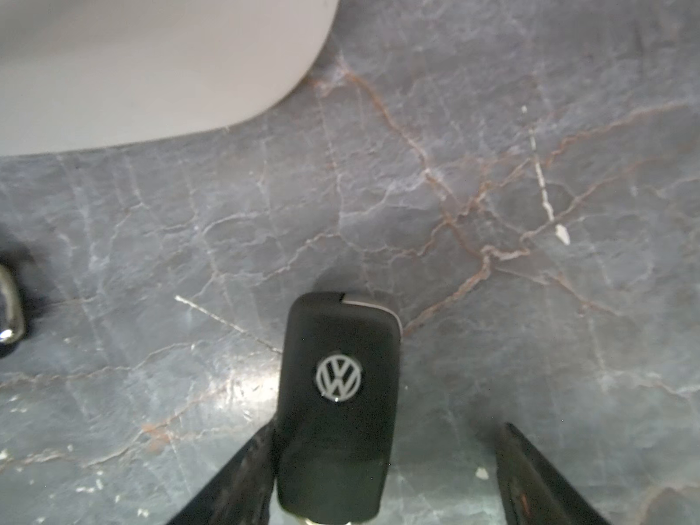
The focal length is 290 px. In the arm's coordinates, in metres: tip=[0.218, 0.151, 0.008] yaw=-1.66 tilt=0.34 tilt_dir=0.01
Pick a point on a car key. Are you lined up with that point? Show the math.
Car key: pixel (340, 369)
Where the gripper would land: (390, 428)
Error right in the picture ≈ -0.012 m
Error up in the picture ≈ 0.026 m
Picture right, in the arm's axes = (cos(yaw), sin(yaw)) = (cos(-1.66), sin(-1.66)) = (-0.089, -0.996)
Picture up, in the arm's axes = (-sin(yaw), cos(yaw)) = (0.996, -0.089)
Move = error right × picture right + error up × picture up = -0.012 × (-0.089, -0.996) + 0.026 × (0.996, -0.089) = (0.027, 0.010) m
New position = tip + move = (0.218, 0.151) + (0.027, 0.010) = (0.245, 0.161) m
Length of the move = √(0.027² + 0.010²) = 0.029 m
Lined up (within 0.02 m)? 0.029 ≥ 0.02, so no
